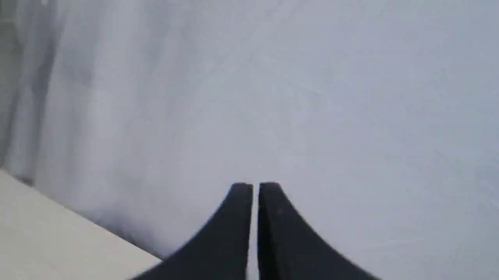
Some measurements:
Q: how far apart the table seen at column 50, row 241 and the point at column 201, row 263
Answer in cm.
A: 71.5 centimetres.
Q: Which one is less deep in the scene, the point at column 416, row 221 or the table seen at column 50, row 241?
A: The point at column 416, row 221.
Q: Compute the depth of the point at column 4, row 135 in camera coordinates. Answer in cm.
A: 76.1 centimetres.
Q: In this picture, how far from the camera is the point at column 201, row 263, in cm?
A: 6.7 centimetres.
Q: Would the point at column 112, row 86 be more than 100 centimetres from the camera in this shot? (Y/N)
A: N.
